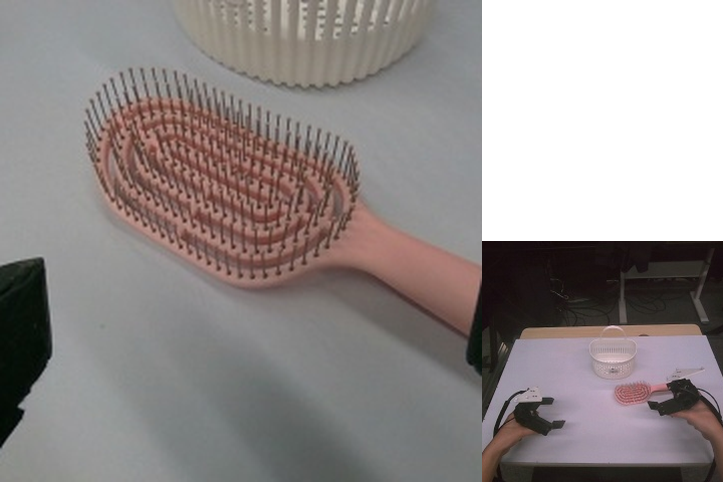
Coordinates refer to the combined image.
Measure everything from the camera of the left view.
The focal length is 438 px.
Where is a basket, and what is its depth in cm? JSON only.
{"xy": [306, 32], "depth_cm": 19.2}
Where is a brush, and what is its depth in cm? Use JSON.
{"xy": [225, 181], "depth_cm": 18.5}
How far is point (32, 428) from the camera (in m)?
0.156
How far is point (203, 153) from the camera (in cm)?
19.4
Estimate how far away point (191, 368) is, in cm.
16.1
